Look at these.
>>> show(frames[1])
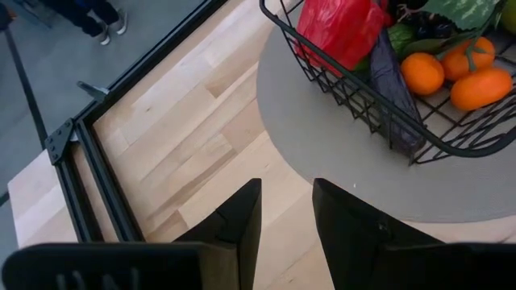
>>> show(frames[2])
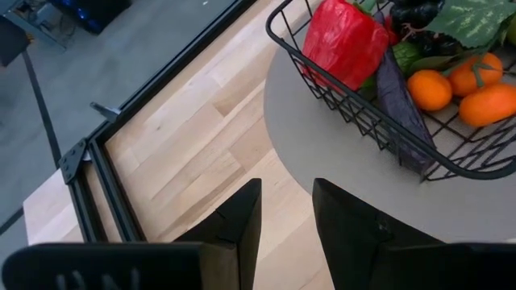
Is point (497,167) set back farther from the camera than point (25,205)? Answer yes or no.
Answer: No.
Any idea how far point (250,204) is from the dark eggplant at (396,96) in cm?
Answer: 22.6
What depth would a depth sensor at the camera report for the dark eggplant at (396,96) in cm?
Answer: 24.9
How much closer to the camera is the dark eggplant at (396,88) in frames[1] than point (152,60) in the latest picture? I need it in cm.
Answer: 198.7
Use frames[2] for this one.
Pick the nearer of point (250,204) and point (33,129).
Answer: point (250,204)
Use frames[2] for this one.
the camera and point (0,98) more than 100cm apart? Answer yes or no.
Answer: Yes.
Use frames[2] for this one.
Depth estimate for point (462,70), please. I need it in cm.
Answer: 24.1
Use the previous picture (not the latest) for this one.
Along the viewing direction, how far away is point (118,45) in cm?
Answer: 223.3
